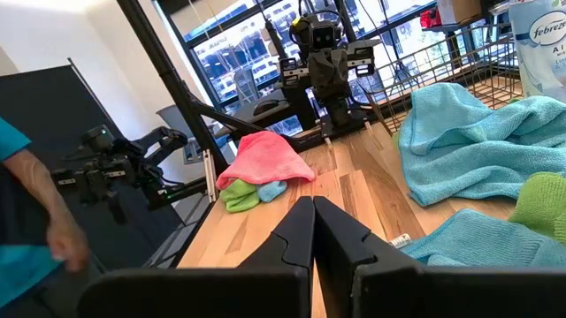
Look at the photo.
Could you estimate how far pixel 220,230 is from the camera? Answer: From where the picture was taken, pixel 220,230 is about 0.563 m away.
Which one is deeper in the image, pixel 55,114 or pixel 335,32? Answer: For pixel 335,32 versus pixel 55,114, the deeper object is pixel 55,114.
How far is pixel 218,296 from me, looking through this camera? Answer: Pixel 218,296 has a depth from the camera of 0.035 m.
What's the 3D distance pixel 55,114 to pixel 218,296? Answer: The estimated distance from pixel 218,296 to pixel 55,114 is 2.703 m.
